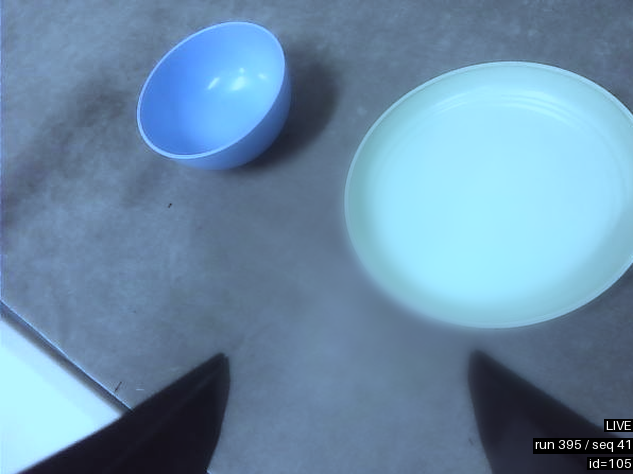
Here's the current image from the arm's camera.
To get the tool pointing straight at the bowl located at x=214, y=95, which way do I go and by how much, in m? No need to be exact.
Left by 0.12 metres, up by 0.05 metres

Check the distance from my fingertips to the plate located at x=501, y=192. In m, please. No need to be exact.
~0.25 metres

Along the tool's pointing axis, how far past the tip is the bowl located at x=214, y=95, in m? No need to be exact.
~0.36 metres

